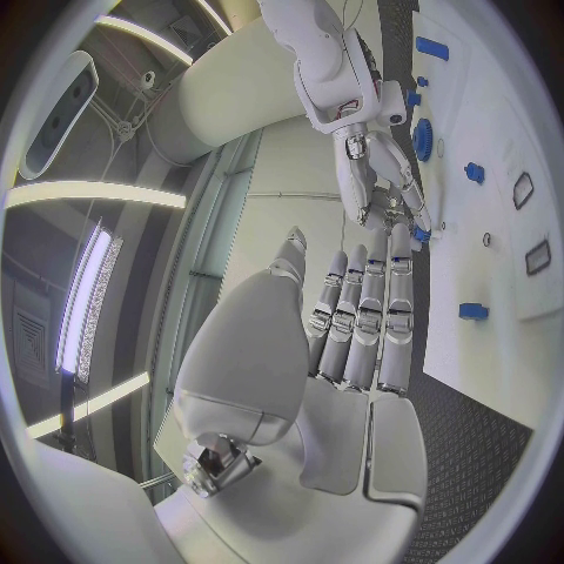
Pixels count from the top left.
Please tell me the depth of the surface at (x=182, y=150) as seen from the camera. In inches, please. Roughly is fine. It's about 48 in away.
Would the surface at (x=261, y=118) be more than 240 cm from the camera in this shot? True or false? false
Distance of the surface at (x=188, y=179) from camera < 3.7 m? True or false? true
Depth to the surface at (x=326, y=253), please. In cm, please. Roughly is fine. Depth: 96 cm.
